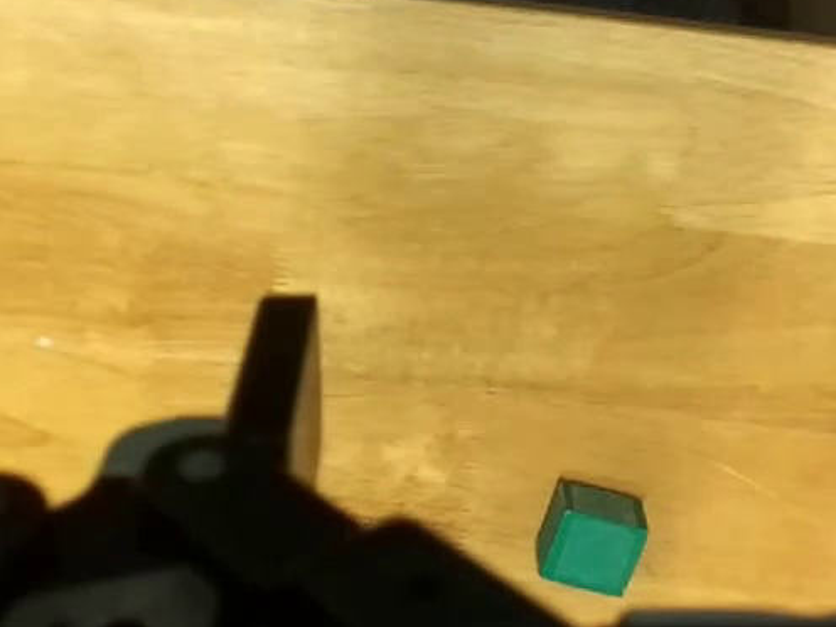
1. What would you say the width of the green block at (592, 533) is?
That'd be about 0.039 meters.
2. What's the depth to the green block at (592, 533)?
Around 0.477 meters.
